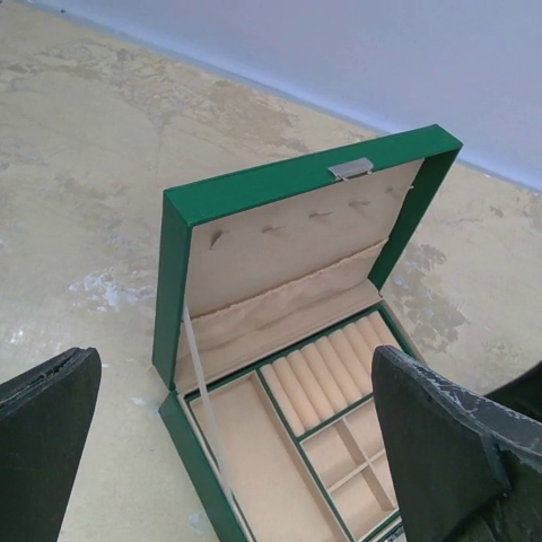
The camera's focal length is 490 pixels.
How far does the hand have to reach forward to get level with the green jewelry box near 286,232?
0.165 metres
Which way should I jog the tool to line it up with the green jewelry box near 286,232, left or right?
right
